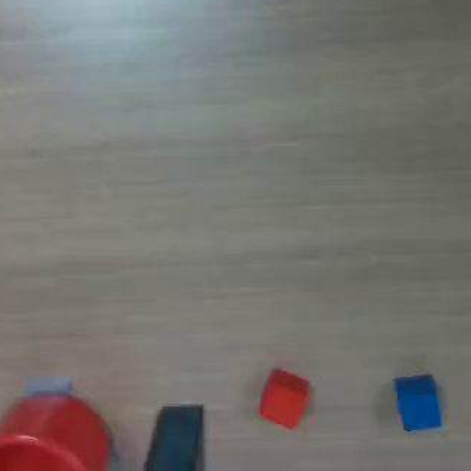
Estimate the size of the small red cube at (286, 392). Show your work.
Physical span ≈ 3.3 cm
Edge pixels: (275, 423), (293, 375)
Span in pixels = sqrt((293 - 275)^2 + (423 - 375)^2) = 51 px
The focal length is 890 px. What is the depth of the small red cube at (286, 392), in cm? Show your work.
Depth = focal length * physical span / span in pixels = 890 * 3.3 / 51 = 57.6 cm
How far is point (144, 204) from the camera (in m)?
0.596
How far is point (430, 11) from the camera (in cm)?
57.0
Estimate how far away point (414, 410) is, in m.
0.589
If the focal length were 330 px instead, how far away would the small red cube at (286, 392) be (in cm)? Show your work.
Depth = focal length * physical span / span in pixels = 330 * 3.3 / 51 = 21.4 cm
